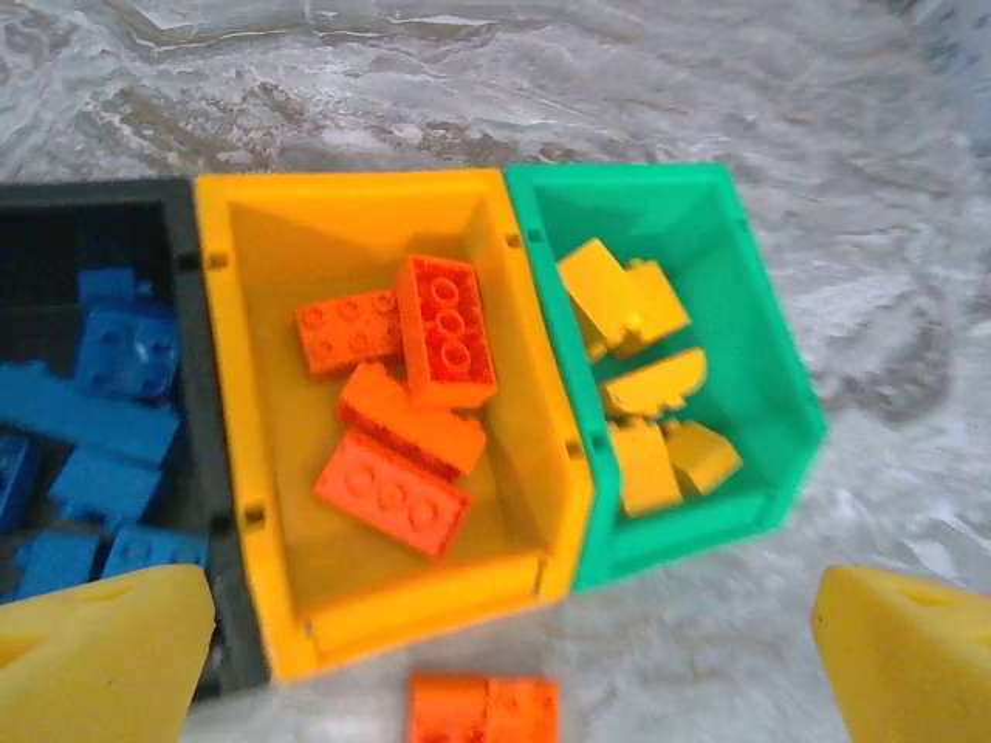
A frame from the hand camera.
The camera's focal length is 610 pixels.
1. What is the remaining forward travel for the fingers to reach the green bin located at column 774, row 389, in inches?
around 7.3 in
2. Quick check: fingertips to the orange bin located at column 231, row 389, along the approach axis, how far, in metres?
around 0.105 m
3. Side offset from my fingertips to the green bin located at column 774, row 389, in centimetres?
right 12.4 cm
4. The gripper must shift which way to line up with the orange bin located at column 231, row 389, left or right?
left
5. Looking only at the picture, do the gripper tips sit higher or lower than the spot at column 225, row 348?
lower
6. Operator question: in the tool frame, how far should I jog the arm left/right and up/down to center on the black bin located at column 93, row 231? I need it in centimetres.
left 15.0 cm and up 2.4 cm
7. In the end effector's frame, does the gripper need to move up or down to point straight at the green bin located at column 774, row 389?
down
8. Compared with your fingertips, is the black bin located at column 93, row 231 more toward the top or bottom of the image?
top
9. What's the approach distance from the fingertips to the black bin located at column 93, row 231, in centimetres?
around 14.6 cm
